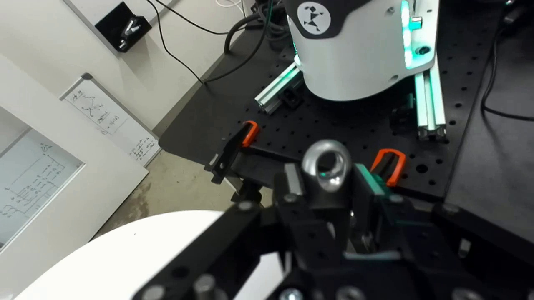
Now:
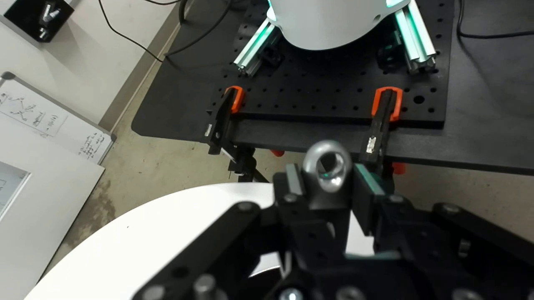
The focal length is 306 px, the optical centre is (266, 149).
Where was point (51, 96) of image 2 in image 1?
[118, 99]
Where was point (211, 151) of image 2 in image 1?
[215, 179]
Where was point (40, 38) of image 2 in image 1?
[119, 48]
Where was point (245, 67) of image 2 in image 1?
[263, 105]
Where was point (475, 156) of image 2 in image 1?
hidden
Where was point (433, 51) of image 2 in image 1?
[443, 121]
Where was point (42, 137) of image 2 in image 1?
[102, 133]
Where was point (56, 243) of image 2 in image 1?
[91, 233]
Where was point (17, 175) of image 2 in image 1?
[75, 163]
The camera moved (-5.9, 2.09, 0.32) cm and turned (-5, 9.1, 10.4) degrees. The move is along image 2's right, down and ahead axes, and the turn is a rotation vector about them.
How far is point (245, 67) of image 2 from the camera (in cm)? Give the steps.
Match in image 1: (263, 105)
Lens distortion: small
Corrected for the turn = (263, 105) rotated by (5, -9.1, -10.4) degrees = (203, 82)
Shift in x = 203 − 245 = -42 px
Pixels from centre = 203 − 266 = -63 px
Depth = (focal length × move right − pixels from centre × move ahead) / shift = (306 × (-5.9) − (-63) × 0.32) / (-42) = (-1805.4 − (-20.16)) / (-42) = -1785.24 / (-42) = 42.5 cm
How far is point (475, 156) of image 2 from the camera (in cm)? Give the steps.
Match in image 1: hidden, so can't triangulate
Depth by eye ≈ 29.9 cm
